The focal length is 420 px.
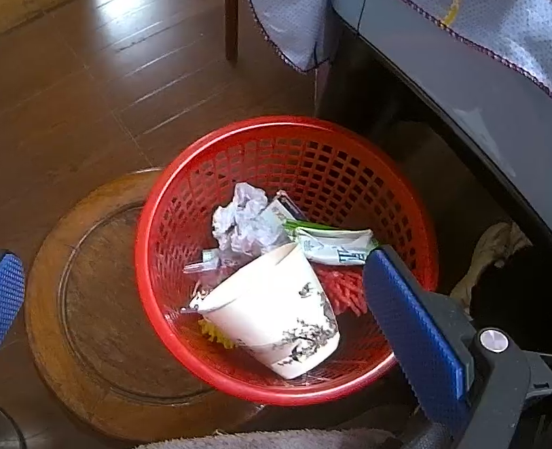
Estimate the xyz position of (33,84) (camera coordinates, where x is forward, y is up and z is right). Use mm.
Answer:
(1009, 385, -693)

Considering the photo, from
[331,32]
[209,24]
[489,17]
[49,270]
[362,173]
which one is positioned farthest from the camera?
[209,24]

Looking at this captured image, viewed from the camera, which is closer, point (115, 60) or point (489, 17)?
point (489, 17)

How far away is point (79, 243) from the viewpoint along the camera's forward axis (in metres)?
0.443

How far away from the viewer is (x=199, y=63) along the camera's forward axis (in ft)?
3.558

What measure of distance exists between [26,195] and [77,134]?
0.210 meters

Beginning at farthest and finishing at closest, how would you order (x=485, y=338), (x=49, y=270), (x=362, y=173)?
(x=49, y=270) → (x=362, y=173) → (x=485, y=338)

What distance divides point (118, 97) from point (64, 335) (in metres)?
0.789

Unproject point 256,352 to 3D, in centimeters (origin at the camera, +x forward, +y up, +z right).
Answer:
(29.7, -9.4, -1.1)

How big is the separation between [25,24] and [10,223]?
813 millimetres

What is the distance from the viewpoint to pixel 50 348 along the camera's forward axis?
39.3cm

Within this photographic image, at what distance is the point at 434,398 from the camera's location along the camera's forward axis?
0.255ft

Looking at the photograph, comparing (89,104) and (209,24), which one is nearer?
(89,104)

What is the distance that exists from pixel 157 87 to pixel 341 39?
86.0 cm

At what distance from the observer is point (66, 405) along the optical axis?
374 millimetres

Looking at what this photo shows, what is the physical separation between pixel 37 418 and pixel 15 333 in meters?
0.186

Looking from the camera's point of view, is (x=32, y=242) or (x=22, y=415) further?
(x=32, y=242)

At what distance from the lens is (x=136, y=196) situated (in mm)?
473

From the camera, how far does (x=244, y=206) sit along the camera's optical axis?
1.191ft

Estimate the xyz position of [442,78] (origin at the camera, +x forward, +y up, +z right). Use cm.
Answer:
(22.0, 7.8, 10.0)

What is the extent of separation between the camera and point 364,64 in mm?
300

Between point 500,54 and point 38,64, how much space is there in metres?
1.273

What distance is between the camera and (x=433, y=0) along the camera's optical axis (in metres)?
0.183
